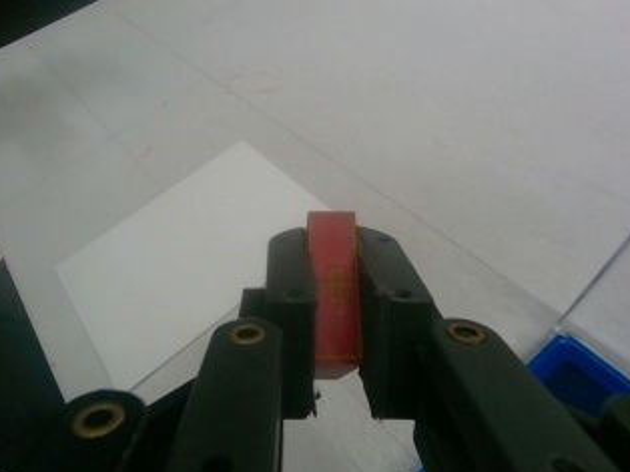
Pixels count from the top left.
approx. length of the white paper sheet at [157, 278] - 14.5 centimetres.
nearer to lens (the white paper sheet at [157, 278] / the red block at [330, 225]) - The red block.
